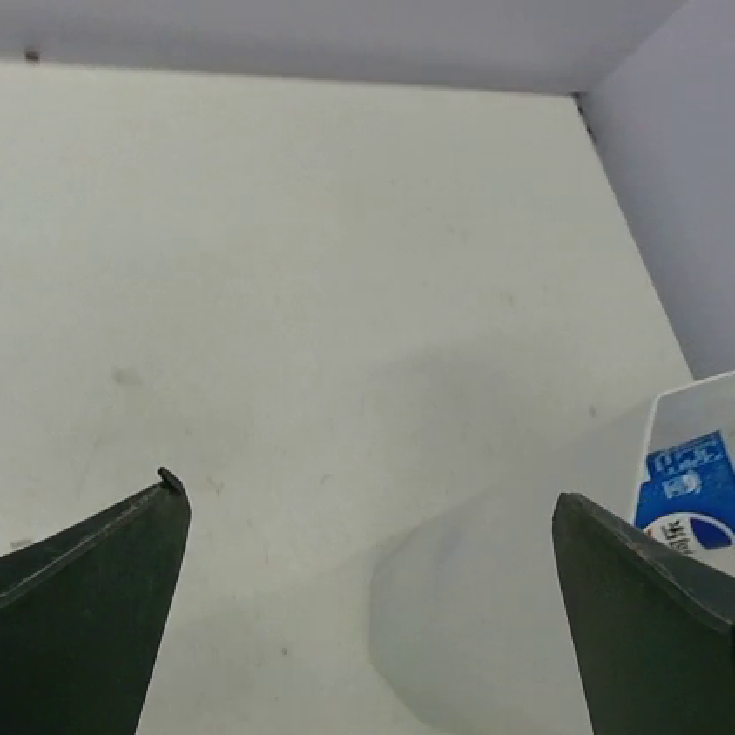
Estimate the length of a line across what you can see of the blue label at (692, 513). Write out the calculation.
True size: about 5.5 cm
Edge pixels: (670, 448), (704, 549)
Size in pixels = sqrt((704 - 670)^2 + (549 - 448)^2) = 107 px
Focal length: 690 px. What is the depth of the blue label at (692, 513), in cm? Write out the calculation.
Depth = focal length * true size / size in pixels = 690 * 5.5 / 107 = 35.5 cm
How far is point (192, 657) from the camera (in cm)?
44.8
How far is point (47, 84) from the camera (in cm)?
51.5
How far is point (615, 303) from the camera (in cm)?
76.6
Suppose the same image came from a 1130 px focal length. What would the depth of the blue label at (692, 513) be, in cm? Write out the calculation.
Depth = focal length * true size / size in pixels = 1130 * 5.5 / 107 = 58.1 cm
